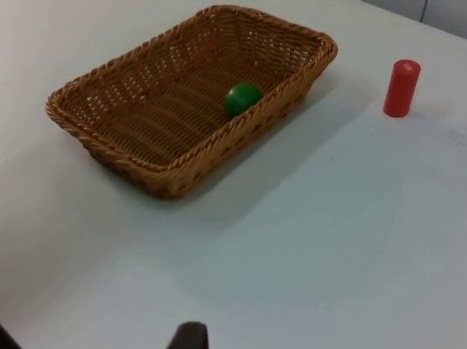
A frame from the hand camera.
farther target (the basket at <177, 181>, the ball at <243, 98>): The ball
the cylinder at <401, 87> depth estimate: 57.8 centimetres
